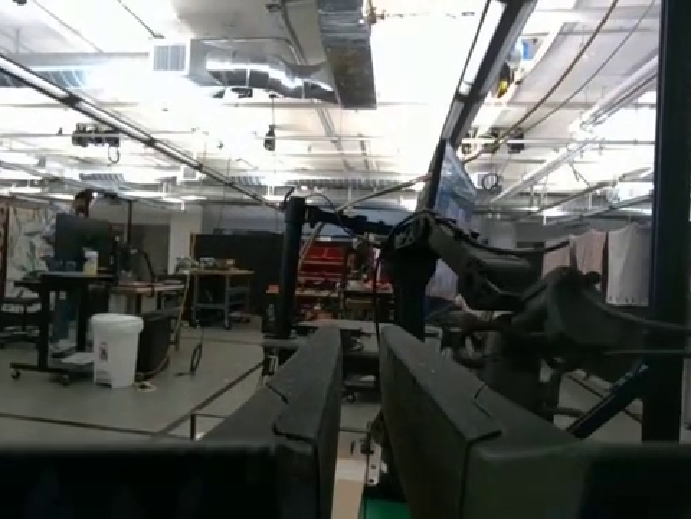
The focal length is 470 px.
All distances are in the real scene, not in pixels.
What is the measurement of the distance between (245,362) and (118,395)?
144.9cm

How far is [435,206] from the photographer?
106.1cm

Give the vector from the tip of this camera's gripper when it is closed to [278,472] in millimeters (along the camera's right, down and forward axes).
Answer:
(-9, -4, -75)

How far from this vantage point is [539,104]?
172.52 inches

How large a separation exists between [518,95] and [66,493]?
4753 millimetres

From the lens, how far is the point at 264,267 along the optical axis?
5.628m

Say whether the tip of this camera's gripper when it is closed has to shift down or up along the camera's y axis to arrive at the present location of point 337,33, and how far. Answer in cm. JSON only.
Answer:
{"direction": "up", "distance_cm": 149.0}

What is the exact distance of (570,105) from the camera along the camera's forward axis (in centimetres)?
443.0

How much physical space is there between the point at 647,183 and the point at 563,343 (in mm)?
5451

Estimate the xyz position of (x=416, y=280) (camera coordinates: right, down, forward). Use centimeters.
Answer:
(10.9, 3.3, 73.5)

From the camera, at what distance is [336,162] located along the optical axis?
18.445 ft

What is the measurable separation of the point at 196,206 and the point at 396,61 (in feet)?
9.704

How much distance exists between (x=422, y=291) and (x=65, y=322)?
416.5cm

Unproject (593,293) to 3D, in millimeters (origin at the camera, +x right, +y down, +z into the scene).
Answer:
(224, 31, 433)

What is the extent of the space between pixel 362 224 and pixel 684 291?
804 mm

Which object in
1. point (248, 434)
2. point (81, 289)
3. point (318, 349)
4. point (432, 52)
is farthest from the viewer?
point (81, 289)

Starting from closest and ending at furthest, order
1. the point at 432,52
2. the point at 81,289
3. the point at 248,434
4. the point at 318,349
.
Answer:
the point at 248,434 → the point at 318,349 → the point at 432,52 → the point at 81,289

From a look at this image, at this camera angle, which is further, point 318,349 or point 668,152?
point 668,152

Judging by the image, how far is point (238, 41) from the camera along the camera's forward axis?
356.5cm

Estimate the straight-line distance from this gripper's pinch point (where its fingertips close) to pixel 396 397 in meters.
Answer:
0.021

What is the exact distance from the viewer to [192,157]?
17.128 ft

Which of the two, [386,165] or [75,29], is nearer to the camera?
[75,29]

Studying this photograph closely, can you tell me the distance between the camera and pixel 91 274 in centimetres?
391.8

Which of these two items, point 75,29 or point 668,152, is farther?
point 75,29

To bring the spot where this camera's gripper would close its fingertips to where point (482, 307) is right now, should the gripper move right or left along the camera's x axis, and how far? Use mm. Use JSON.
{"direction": "right", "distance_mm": 139}

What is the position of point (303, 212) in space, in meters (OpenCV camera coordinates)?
(-0.116, -0.125, 1.248)

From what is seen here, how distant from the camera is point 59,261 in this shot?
3748mm
